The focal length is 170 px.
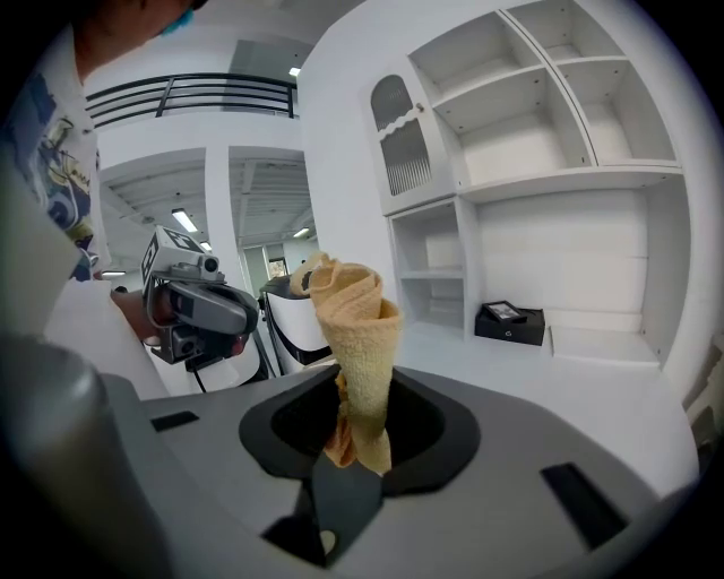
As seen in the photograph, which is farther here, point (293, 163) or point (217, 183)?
point (293, 163)

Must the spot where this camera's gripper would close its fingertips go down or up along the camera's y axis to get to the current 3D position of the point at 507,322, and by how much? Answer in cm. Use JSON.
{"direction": "down", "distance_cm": 7.4}

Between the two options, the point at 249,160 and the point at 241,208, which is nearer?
the point at 249,160

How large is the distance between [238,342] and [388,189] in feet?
2.162

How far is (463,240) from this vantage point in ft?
1.535

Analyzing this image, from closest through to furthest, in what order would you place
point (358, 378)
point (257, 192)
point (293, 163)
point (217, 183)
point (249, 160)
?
1. point (358, 378)
2. point (217, 183)
3. point (249, 160)
4. point (293, 163)
5. point (257, 192)

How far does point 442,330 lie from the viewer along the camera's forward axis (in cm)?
66.1

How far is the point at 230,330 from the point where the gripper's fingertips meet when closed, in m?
0.106

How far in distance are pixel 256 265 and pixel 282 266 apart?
706mm

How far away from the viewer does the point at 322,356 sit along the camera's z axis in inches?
35.26

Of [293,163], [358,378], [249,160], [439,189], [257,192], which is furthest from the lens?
[257,192]

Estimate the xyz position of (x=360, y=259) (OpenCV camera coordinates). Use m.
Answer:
(-0.017, -0.192, 1.236)

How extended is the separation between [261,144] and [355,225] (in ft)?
4.158

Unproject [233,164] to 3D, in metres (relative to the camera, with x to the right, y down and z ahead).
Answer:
(-1.478, -1.392, 1.437)

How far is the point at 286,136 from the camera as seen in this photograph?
52.48 inches

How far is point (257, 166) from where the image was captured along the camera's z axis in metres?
1.765

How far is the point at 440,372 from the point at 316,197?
1.700 m

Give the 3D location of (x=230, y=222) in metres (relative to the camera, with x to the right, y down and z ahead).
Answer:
(-1.078, -0.518, 1.144)

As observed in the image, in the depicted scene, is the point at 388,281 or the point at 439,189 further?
the point at 388,281

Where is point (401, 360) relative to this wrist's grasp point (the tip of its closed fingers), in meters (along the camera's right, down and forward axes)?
(0.139, 0.204, 0.450)

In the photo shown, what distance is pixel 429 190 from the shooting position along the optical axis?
487 millimetres

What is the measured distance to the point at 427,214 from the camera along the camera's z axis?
62.8cm

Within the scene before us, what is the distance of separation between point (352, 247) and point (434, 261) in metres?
0.668

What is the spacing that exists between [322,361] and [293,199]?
349.8 centimetres

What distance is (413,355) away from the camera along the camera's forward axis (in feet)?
1.843

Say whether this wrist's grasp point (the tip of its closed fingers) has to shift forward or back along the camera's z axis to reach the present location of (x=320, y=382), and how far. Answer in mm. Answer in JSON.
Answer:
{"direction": "back", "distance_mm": 25}

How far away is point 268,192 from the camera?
2591mm
